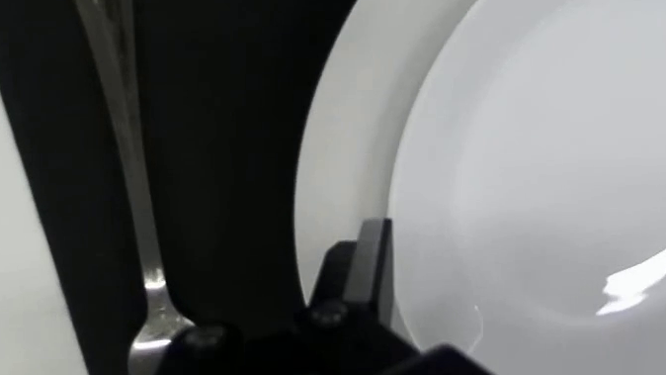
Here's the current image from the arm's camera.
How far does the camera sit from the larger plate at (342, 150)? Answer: 7.4 inches
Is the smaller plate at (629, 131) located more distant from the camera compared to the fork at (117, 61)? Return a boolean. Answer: true
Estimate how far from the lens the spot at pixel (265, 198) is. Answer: 8.3 inches
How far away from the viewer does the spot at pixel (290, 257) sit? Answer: 8.7 inches
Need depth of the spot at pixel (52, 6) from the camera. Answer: 7.0 inches
